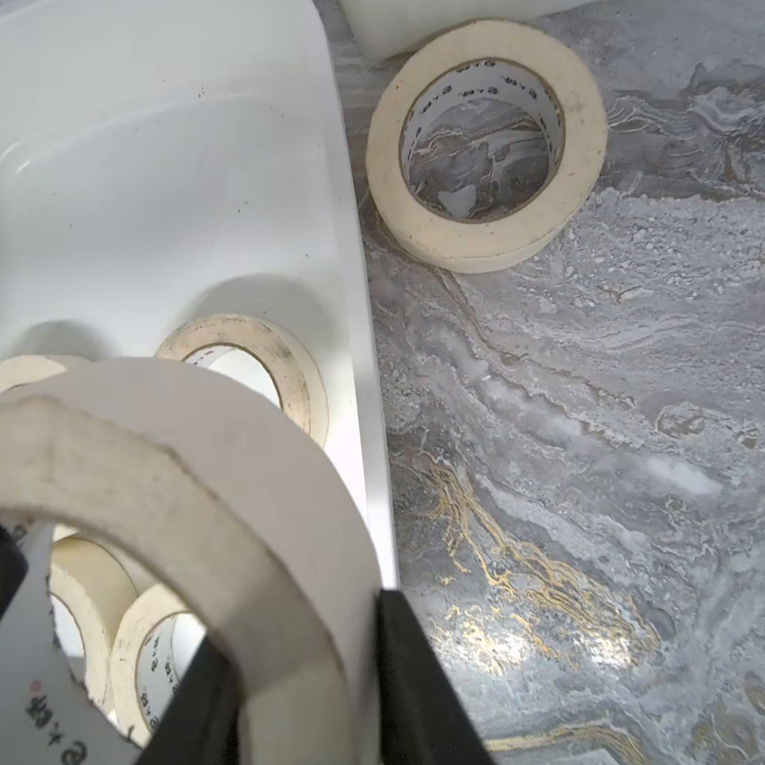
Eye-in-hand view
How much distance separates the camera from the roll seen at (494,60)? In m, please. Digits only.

0.251

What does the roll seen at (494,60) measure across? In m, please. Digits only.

0.117

